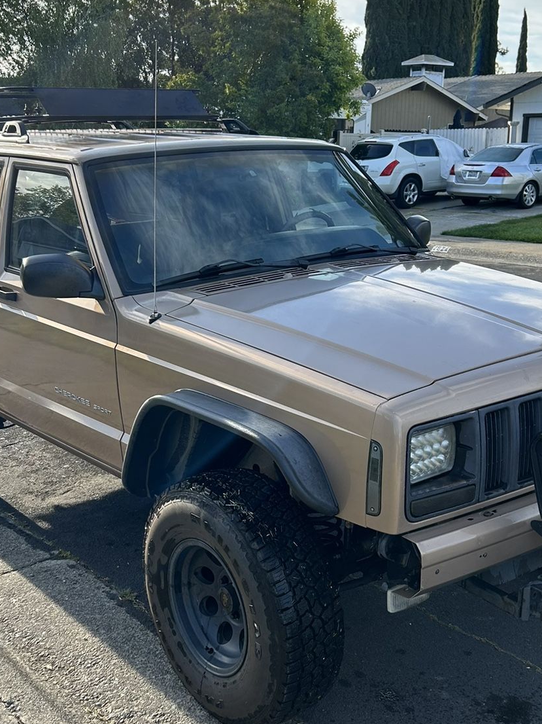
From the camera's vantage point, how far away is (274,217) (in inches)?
163

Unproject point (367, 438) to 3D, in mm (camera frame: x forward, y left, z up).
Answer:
(2725, -280, -223)

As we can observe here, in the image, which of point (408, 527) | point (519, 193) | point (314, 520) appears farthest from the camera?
point (519, 193)

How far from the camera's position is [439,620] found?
399cm

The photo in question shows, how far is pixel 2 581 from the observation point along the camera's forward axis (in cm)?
429

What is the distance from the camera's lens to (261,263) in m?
3.90

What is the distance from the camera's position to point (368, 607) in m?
4.12

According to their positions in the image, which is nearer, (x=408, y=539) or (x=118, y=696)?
(x=408, y=539)

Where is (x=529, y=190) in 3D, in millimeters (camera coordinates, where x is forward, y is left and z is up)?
(23404, -6363, 4225)

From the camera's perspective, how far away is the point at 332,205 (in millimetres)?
4404

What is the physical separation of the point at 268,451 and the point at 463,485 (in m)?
0.60

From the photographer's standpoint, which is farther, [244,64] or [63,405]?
[244,64]

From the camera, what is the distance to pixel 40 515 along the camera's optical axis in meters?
5.04

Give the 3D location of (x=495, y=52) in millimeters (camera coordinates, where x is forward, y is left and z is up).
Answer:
(71737, -16929, 23255)

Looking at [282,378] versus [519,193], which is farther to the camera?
[519,193]

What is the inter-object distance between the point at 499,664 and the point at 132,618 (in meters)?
1.51

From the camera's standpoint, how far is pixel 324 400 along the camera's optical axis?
284 cm

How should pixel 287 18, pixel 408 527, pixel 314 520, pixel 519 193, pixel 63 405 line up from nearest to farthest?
pixel 408 527 → pixel 314 520 → pixel 63 405 → pixel 519 193 → pixel 287 18

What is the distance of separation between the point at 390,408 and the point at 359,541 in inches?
28.7

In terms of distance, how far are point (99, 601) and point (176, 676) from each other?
0.73 meters

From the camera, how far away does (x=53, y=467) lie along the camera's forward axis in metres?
5.74

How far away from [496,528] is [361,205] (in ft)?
6.94

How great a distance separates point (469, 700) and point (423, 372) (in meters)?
1.32
